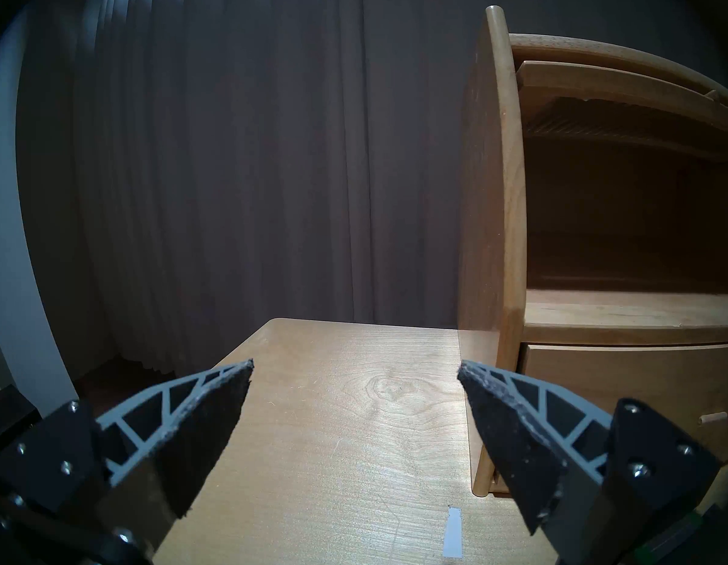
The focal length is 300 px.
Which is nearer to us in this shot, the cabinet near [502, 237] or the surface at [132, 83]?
cabinet near [502, 237]
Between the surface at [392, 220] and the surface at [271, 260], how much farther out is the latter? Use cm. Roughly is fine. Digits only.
16
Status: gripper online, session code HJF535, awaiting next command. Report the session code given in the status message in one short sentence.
The session code is HJF535.
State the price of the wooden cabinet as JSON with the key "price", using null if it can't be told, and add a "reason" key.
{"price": null, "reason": "The price can't be told from the photo."}
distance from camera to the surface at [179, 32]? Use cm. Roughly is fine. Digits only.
102
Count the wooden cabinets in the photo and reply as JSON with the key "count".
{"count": 1}
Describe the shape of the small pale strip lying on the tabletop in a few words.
Narrow, roughly rectangular
